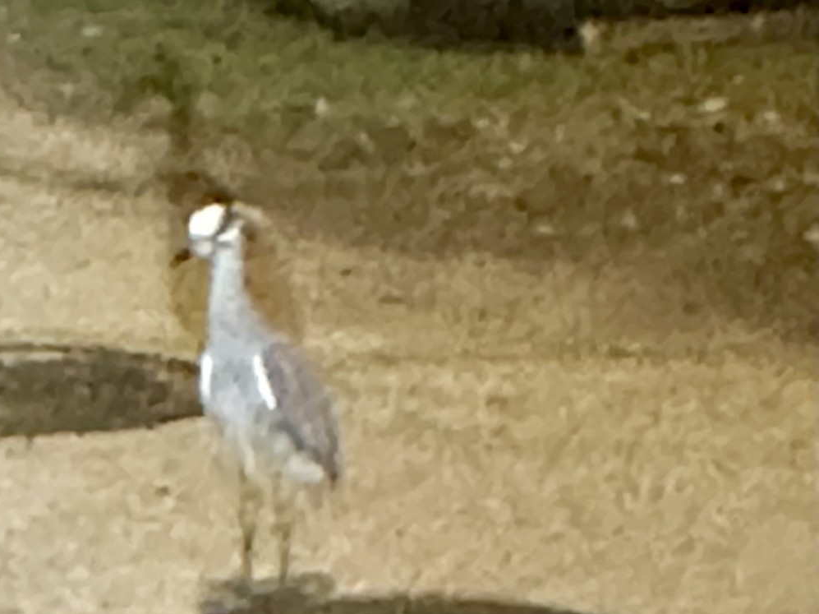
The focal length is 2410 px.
The bird sits 8.7 ft from the camera.
From the viewpoint of this photo, the spot at pixel 236,338 is 8.7 ft away.
The direct distance between the spot at pixel 61,274 and the bird near 260,388 works out to 1.8 ft.
Between the spot at pixel 366,511 and the spot at pixel 655,34, the more distant from the lens is the spot at pixel 655,34.
The scene depth at the spot at pixel 61,274 is 10.2 ft.
The distance from the spot at pixel 236,338 to the spot at pixel 366,511 is 1.0 ft.
